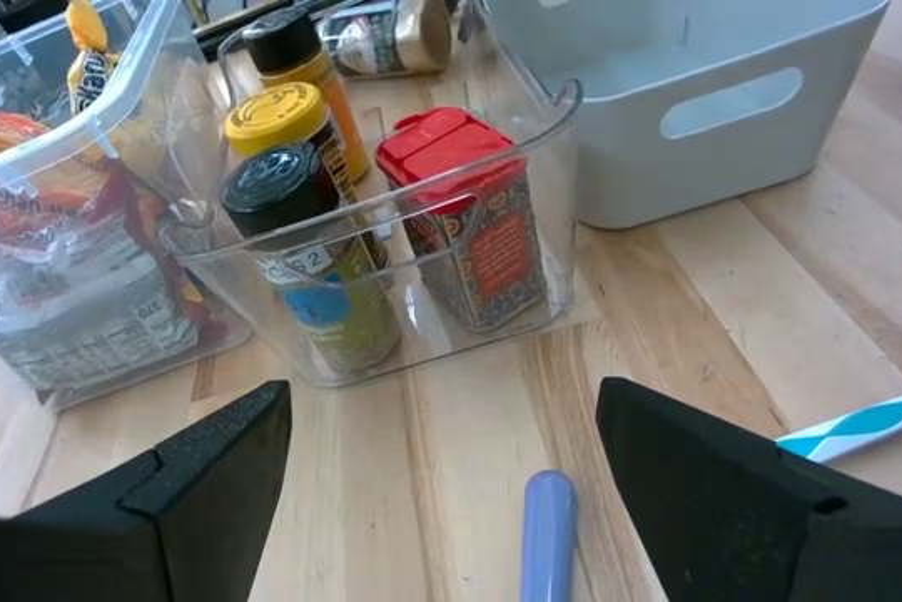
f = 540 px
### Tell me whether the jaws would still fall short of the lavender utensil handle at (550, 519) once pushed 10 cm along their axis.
No.

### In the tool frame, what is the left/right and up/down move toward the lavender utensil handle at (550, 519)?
4.4 cm right, 7.9 cm down.

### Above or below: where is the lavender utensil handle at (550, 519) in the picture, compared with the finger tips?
Below.

